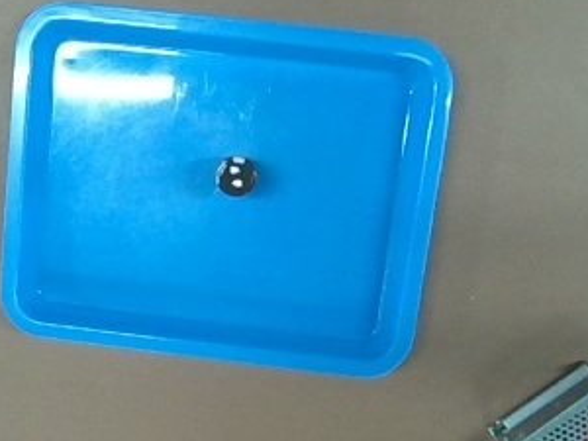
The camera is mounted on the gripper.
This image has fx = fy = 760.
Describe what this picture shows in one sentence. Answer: A blue tray on a brown surface holds a small round black object with white spots, and part of a metal device with holes shows in the bottom right corner.
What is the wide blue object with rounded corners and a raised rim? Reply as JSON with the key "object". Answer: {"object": "tray"}
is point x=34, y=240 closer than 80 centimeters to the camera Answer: yes
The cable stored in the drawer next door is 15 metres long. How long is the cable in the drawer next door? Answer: The cable is 15 metres long.
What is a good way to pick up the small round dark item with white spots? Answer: Pinch it gently by its sides
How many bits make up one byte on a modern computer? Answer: Eight bits
